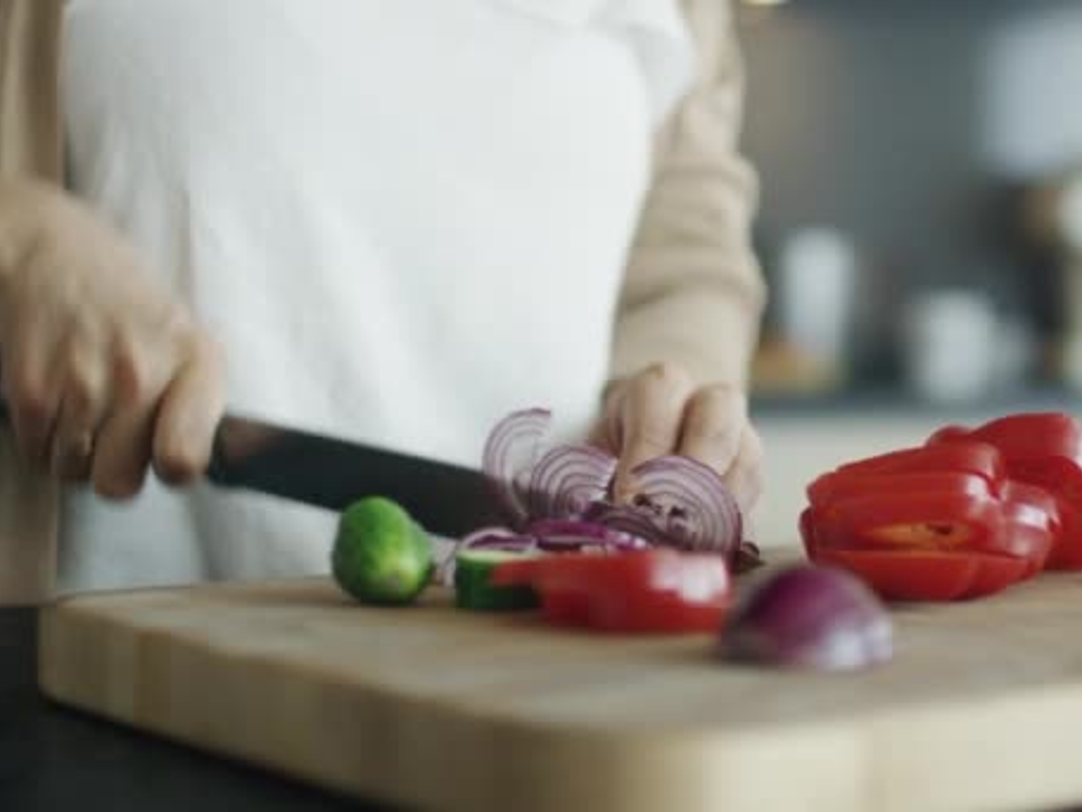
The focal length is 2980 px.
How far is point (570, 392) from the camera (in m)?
1.975
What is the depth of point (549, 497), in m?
1.696
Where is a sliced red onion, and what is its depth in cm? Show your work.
Pixel: (807, 623)
Opposite edges: (727, 620), (890, 623)
Span in the image = sqrt((890 - 727)**2 + (623 - 620)**2) = 163 px
True span ~ 7.1 cm
Depth = focal length * true span / span in the image = 2980 * 7.1 / 163 = 129.8 cm
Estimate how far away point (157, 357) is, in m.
1.680
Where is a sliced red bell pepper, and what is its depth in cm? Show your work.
Pixel: (627, 590)
Opposite edges: (492, 582), (729, 597)
Span in the image = sqrt((729 - 492)**2 + (597 - 582)**2) = 237 px
True span ~ 11.3 cm
Depth = focal length * true span / span in the image = 2980 * 11.3 / 237 = 142.1 cm
